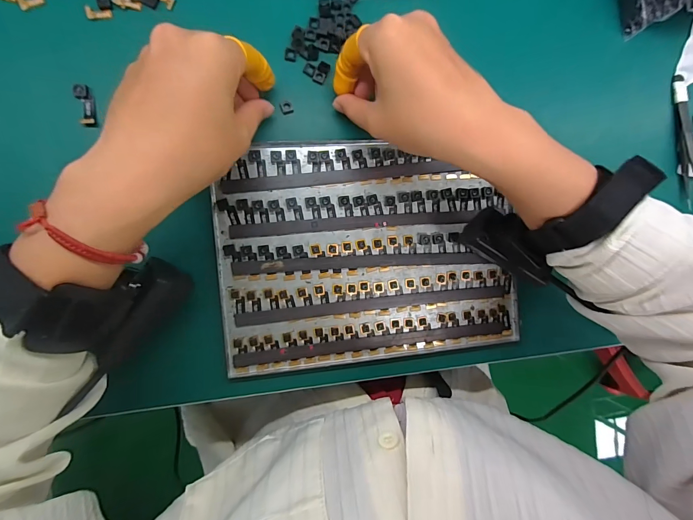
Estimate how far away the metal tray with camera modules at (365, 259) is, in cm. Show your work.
Endpoints: (218, 287), (515, 287)
Physical span: about 24.9 cm
Apparent span = 515 - 218 = 297 px
Focal length: about 340 px
Depth = focal length * physical span / apparent span = 340 * 24.9 / 297 = 28.5 cm
